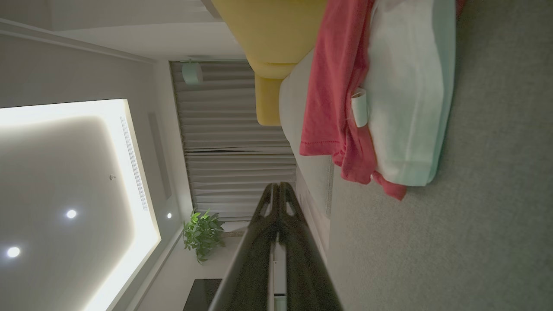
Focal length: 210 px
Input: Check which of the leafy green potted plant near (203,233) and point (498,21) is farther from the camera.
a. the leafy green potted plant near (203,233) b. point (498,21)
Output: a
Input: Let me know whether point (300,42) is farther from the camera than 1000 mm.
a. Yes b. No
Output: b
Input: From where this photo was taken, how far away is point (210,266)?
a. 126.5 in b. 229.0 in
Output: a
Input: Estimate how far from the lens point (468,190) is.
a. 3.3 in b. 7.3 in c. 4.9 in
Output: c
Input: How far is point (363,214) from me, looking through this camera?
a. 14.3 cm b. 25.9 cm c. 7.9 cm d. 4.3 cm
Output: b
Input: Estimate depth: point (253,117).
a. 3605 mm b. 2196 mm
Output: a
